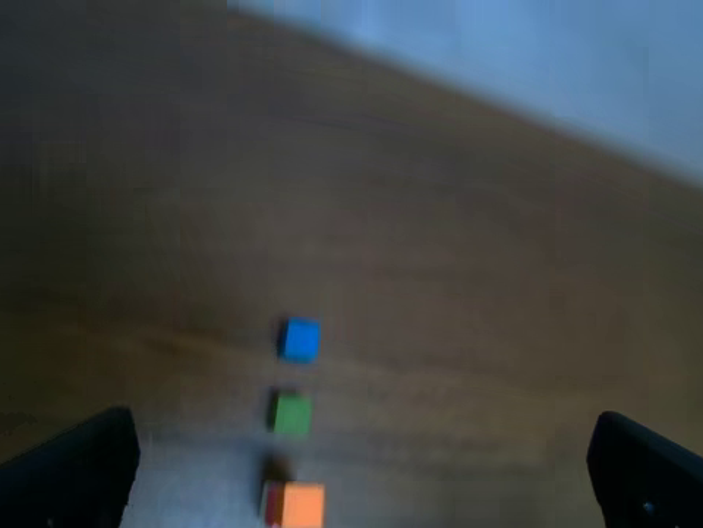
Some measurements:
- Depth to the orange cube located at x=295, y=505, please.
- 31.1 centimeters
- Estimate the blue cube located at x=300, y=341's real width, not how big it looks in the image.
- 3.1 centimeters
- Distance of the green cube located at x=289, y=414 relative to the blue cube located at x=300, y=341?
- 6.0 centimeters
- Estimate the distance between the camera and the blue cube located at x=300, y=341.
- 40.0 centimeters
